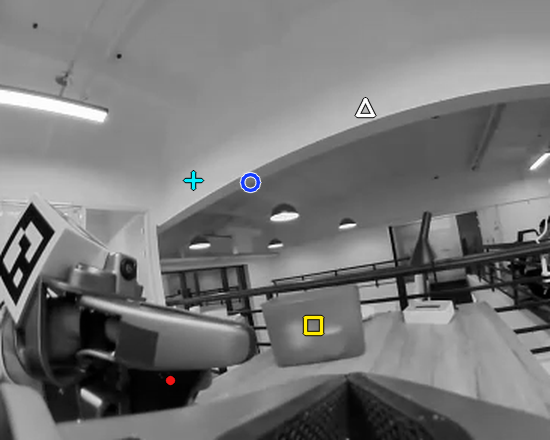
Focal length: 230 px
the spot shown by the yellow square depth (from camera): 69.5 centimetres
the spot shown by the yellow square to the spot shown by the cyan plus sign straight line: 288.9 centimetres
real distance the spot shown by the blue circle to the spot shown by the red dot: 259.3 centimetres
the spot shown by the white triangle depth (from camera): 170.4 centimetres
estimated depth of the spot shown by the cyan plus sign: 316.5 centimetres
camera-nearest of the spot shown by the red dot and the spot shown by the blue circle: the spot shown by the red dot
